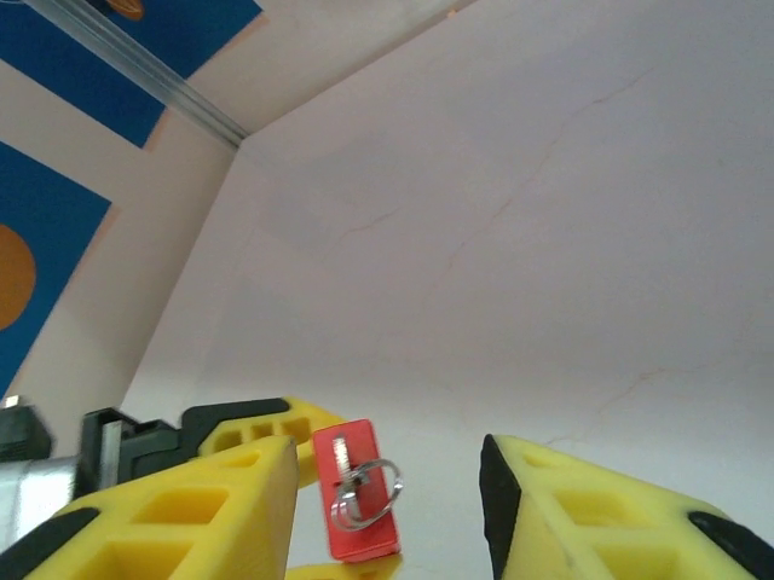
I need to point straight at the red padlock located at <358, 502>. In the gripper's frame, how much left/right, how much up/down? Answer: The gripper should go 0.009 metres to the left and 0.049 metres down.
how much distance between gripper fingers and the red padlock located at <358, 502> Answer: 0.058 metres in a straight line.
